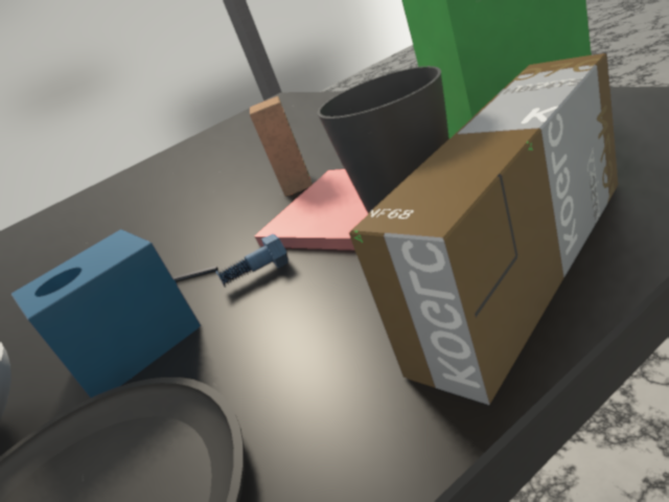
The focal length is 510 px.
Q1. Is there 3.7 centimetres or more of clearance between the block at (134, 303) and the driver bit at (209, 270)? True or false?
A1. False

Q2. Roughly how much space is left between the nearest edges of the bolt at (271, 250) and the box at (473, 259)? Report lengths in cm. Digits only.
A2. 12.3

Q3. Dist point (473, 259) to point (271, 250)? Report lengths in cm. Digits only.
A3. 17.6

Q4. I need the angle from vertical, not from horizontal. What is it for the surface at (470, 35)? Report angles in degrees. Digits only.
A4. 0

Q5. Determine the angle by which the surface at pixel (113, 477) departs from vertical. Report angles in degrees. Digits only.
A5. 90

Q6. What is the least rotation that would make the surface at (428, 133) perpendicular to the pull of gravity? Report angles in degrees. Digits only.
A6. 83

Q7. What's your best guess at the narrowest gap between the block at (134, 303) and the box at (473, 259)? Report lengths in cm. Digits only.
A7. 14.0

